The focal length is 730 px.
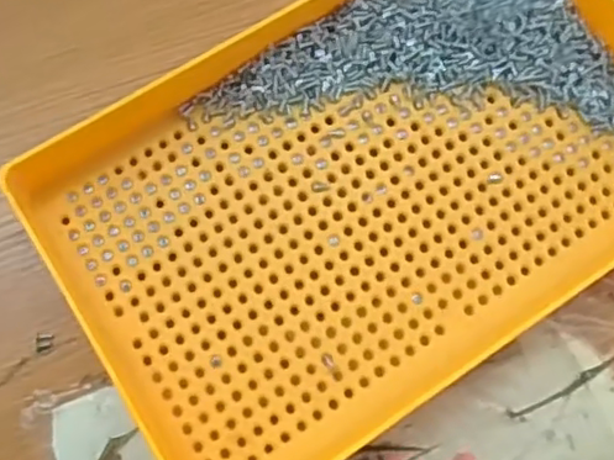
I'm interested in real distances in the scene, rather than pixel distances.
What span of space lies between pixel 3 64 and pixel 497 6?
0.21m

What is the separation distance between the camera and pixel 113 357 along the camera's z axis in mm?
267

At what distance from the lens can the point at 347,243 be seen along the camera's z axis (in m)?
0.29

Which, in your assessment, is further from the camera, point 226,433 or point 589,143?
point 589,143

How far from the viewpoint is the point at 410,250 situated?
29.1 centimetres

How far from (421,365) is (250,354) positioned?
6.4cm

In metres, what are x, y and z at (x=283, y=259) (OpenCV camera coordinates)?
(-0.010, 0.011, 0.283)

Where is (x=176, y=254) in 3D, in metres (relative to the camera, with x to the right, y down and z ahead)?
(-0.051, 0.009, 0.279)

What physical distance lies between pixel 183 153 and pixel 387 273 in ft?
0.30

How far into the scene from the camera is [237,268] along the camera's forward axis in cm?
28.1

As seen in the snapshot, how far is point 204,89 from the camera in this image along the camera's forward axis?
0.29 metres

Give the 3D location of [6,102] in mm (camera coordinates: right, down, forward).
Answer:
(-132, -56, 303)

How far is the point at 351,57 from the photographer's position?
0.30 meters

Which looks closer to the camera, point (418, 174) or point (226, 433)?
point (226, 433)

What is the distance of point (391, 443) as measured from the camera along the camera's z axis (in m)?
0.28

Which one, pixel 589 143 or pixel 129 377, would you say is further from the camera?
pixel 589 143

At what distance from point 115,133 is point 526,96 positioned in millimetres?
172

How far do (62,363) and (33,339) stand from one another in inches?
0.57

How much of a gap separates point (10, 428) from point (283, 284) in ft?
0.38

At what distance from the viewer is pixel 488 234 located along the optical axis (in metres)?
0.30

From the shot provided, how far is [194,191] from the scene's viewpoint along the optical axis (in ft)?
0.94
